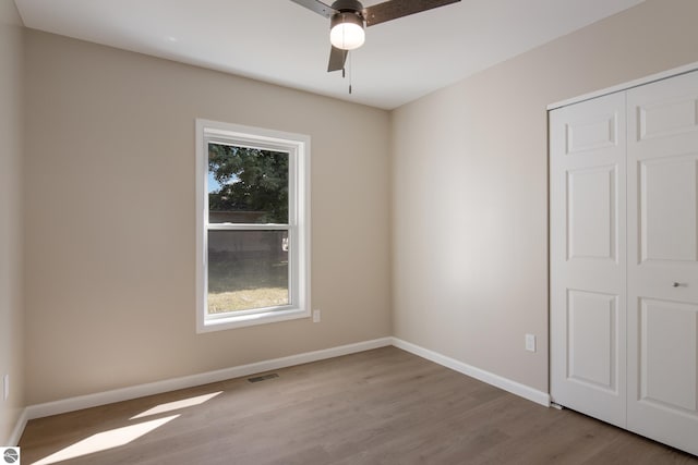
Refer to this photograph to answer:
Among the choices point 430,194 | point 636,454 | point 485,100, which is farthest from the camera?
point 430,194

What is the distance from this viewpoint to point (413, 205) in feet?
13.1

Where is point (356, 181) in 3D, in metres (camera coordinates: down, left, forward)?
(-0.55, -0.08, 4.05)

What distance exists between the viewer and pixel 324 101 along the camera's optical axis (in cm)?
383

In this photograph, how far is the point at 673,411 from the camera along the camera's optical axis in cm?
216

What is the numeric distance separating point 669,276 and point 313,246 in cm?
272

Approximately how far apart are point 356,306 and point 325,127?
6.23 ft

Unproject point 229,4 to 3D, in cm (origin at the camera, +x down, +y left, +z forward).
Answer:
(-139, 73, 230)

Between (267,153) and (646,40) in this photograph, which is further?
(267,153)

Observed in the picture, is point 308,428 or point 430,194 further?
point 430,194

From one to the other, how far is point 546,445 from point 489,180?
1976mm

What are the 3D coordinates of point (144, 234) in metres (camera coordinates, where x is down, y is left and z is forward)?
(0.02, 1.59, 2.93)

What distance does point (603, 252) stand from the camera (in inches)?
97.7

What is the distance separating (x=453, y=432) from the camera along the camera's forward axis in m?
2.39

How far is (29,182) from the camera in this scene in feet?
8.37

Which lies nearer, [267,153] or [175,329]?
[175,329]

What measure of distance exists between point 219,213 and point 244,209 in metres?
0.23

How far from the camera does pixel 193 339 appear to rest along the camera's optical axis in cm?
312

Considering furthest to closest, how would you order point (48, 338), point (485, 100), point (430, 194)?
point (430, 194) → point (485, 100) → point (48, 338)

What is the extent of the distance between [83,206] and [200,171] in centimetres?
86

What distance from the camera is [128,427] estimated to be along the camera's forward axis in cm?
245

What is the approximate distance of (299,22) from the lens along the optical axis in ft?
8.18

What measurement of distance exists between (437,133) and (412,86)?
0.51 metres
